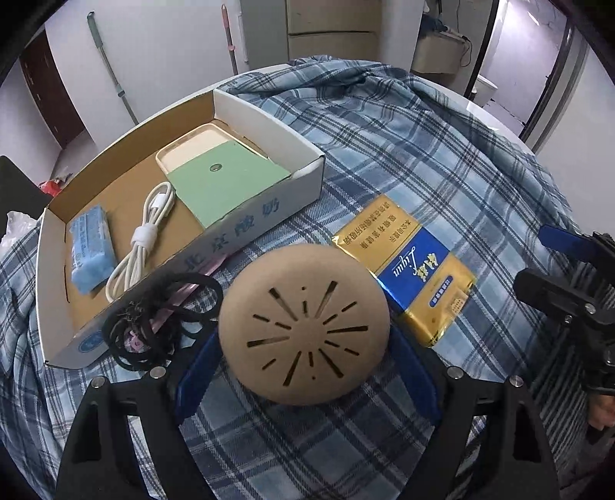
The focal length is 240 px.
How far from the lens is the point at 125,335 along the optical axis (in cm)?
9.7

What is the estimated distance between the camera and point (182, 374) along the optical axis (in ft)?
0.226

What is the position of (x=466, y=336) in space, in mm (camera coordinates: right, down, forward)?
(105, 51, 124)

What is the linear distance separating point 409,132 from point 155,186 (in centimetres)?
25.9

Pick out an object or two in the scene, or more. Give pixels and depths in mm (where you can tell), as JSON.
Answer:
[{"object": "white cable", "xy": [141, 239]}, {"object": "blue tissue pack", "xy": [90, 248]}, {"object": "open cardboard box", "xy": [246, 219], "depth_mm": 130}, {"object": "plaid cloth", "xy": [403, 154], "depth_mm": 183}, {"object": "tan round sponge puff", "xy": [303, 322], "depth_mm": 98}]

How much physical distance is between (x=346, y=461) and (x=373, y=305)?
0.092 meters

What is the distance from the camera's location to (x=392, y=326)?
0.348ft

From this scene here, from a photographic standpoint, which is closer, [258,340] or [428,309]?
[258,340]

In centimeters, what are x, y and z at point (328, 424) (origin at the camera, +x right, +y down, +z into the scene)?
(1.2, 8.9, 10.5)

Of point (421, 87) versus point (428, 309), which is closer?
point (428, 309)

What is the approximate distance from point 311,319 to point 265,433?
74mm

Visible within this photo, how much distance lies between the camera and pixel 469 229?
6.37 inches

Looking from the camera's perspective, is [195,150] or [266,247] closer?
[266,247]

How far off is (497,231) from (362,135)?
14.9 centimetres

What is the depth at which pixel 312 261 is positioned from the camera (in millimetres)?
100

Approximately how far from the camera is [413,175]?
0.183 metres

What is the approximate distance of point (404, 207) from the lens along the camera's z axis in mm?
170

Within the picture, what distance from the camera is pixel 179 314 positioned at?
125 millimetres
